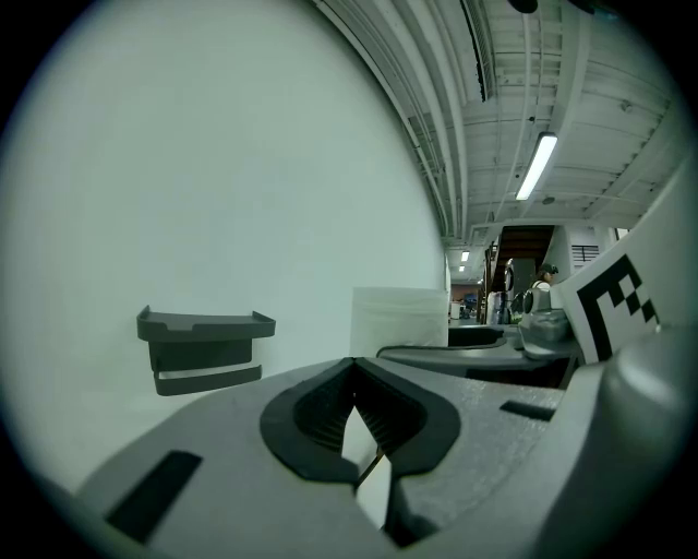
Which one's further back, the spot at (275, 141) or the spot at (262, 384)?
The spot at (275, 141)
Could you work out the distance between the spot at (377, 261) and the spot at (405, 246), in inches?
17.2 inches
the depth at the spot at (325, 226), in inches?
16.6 inches
